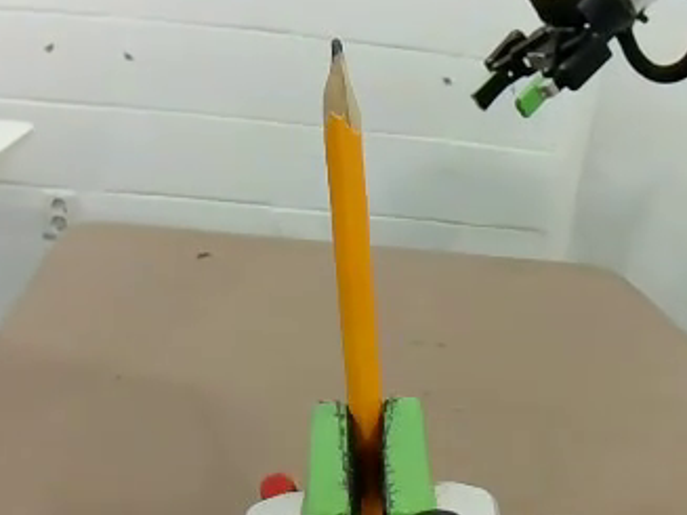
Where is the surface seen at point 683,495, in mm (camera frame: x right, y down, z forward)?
(211, 148, 425)

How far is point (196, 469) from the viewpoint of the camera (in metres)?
0.396

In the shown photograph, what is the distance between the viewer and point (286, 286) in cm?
64.8

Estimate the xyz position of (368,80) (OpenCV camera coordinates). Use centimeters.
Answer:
(5.5, -38.0, 161.3)

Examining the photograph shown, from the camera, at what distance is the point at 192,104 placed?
1.591 metres

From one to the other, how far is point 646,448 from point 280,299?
0.309m

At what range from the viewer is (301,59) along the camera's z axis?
1.581 meters

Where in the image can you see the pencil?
(351, 253)

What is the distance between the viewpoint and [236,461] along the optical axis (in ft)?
1.347

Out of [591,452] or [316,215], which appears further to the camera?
[316,215]

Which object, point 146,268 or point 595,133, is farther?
point 595,133

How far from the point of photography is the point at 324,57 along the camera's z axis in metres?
1.584

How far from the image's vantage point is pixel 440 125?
1665mm

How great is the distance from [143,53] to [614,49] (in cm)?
103.6

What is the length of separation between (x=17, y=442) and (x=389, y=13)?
1360 millimetres

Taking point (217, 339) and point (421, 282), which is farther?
point (421, 282)

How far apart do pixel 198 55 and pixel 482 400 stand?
4.047 feet

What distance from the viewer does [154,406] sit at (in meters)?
0.447
